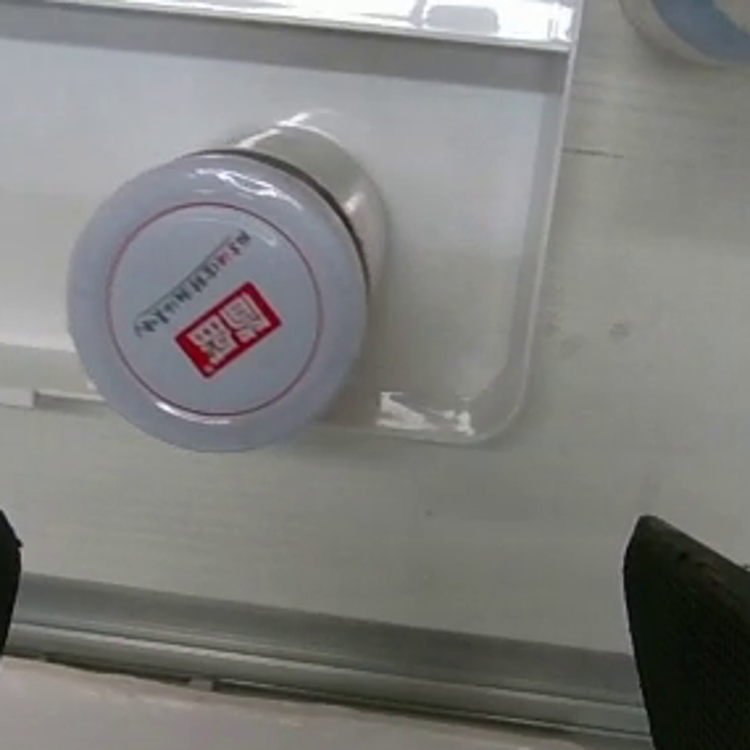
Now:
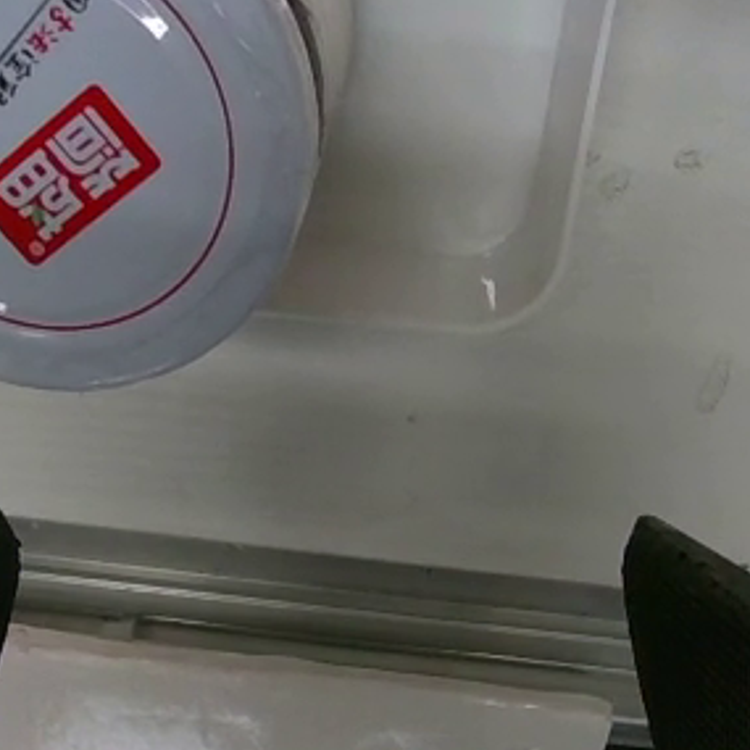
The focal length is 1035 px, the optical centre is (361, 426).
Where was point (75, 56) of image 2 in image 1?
[240, 267]
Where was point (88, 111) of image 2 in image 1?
[244, 295]
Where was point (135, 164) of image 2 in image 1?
[267, 323]
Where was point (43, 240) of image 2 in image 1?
[212, 364]
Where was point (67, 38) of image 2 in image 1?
[236, 258]
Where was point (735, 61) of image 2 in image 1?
[644, 265]
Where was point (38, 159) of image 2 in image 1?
[214, 320]
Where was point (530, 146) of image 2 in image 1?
[507, 320]
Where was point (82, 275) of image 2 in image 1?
[233, 384]
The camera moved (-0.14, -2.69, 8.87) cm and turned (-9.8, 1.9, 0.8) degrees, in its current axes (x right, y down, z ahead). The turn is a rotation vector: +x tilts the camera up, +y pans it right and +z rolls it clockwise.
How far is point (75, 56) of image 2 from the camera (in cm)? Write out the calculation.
Match in image 1: (240, 267)
Lens distortion: small
Corrected for the turn = (240, 267) rotated by (9.8, -1.9, -0.8) degrees = (195, 80)
Parallax in x = 195 - 75 = 120 px
Pixels from centre = 195 - 361 = -166 px
Depth = (focal length × move right - pixels from centre × move ahead) / parallax = (1035 × (-0.14) - (-166) × 8.87) / 120 = (-144.9 - (-1472.42)) / 120 = 1327.52 / 120 = 11.1 cm
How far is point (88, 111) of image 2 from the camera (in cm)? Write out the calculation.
Match in image 1: (244, 295)
Lens distortion: small
Corrected for the turn = (244, 295) rotated by (9.8, -1.9, -0.8) degrees = (201, 110)
Parallax in x = 201 - 88 = 113 px
Pixels from centre = 201 - 361 = -160 px
Depth = (focal length × move right - pixels from centre × move ahead) / parallax = (1035 × (-0.14) - (-160) × 8.87) / 113 = (-144.9 - (-1419.2)) / 113 = 1274.3 / 113 = 11.3 cm
